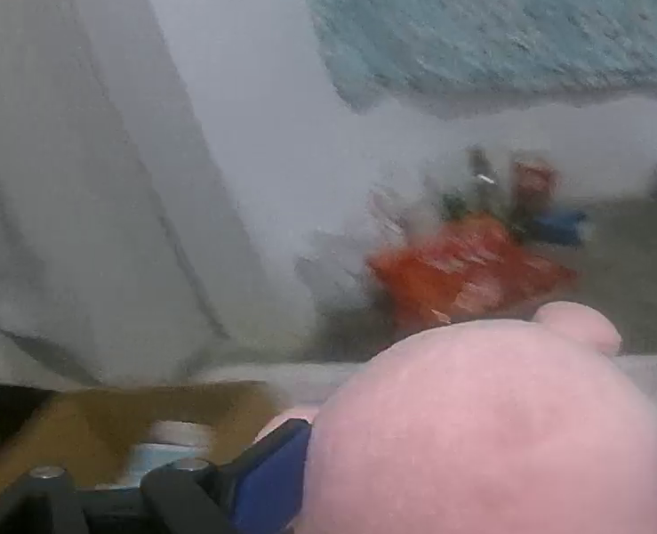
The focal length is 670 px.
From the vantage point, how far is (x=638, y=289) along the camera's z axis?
1.244 meters

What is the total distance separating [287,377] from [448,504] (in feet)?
1.883

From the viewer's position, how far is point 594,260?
4.639 feet

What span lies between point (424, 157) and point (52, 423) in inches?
55.34

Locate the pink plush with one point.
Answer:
[488,459]

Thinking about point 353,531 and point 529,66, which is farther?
point 529,66

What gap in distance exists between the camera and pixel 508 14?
1.506m

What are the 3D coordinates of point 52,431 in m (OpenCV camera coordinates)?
(-0.274, 0.151, 0.594)

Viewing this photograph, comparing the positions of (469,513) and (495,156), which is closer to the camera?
(469,513)

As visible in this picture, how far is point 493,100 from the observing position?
64.82 inches

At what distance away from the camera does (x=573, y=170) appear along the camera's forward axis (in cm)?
165.2

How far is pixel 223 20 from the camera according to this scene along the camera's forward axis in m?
1.824

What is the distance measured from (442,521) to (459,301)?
4.313ft

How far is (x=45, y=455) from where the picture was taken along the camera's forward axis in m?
0.588

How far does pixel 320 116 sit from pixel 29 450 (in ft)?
4.751

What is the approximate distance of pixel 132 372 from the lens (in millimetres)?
1751

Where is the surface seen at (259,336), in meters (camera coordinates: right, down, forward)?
(-0.191, 0.185, 1.799)
